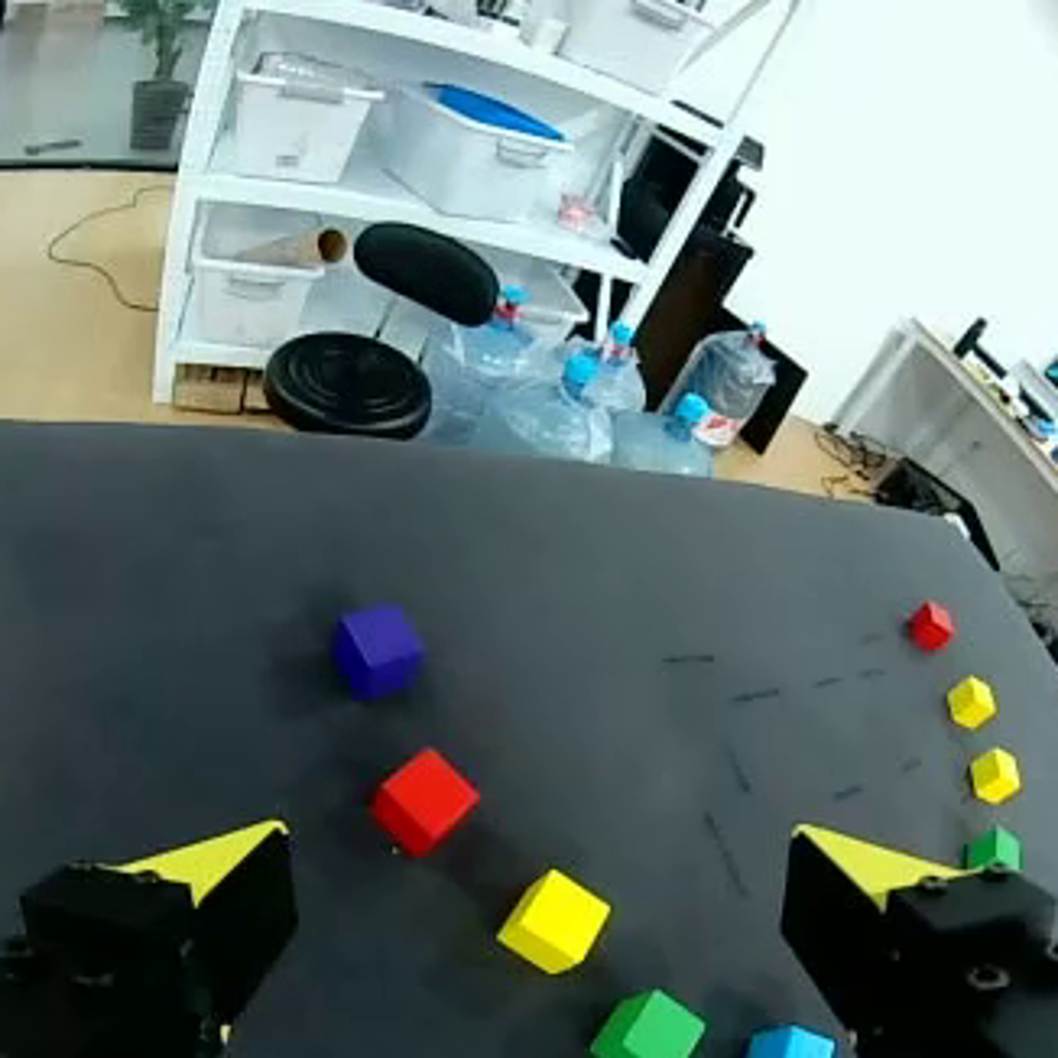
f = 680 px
<question>How broad is the end blue cube at (381, 650)? Tell me briefly.</question>
<answer>The end blue cube at (381, 650): about 3.6 cm.</answer>
<question>The end blue cube at (381, 650) — depth? Answer in a sentence.</question>
<answer>It's 30.2 cm away.</answer>
<question>Quick one: depth of the red cube at (423, 799)? Tell me briefly.</question>
<answer>Close to 26.1 cm.</answer>
